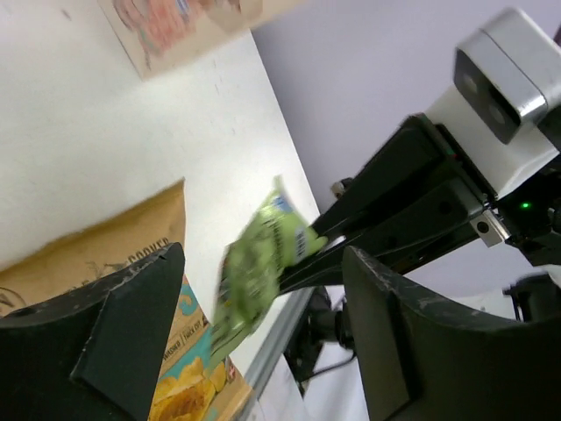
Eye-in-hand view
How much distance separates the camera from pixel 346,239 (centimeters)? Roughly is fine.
I'd say 20 cm.
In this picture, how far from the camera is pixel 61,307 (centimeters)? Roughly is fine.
Maybe 8 cm.
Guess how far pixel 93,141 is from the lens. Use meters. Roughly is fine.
The depth is 0.35 m.
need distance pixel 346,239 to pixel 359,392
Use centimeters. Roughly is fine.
About 77 cm apart.
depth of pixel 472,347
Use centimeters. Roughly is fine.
Looks like 5 cm.
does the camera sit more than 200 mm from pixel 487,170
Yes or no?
No.
